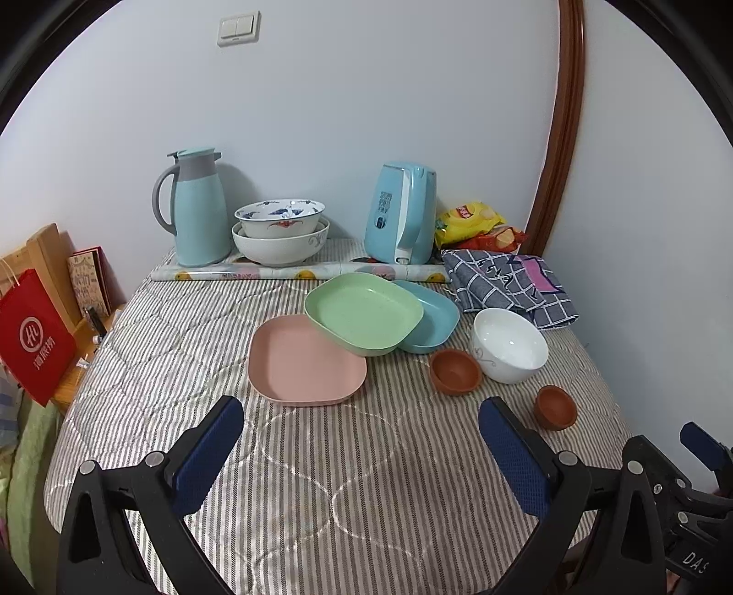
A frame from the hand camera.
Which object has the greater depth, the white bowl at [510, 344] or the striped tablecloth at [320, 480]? The white bowl sits farther back.
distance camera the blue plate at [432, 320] Maybe 446 mm.
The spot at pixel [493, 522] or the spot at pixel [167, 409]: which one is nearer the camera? the spot at pixel [493, 522]
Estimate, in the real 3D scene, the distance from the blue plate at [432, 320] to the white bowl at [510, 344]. Roughly 131 mm in a straight line.
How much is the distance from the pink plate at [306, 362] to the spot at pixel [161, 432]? Just about 213 mm.
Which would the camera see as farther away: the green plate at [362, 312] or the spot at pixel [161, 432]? The green plate at [362, 312] is more distant.
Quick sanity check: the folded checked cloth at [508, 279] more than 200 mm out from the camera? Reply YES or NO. YES.
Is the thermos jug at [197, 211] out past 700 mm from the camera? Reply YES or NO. NO.
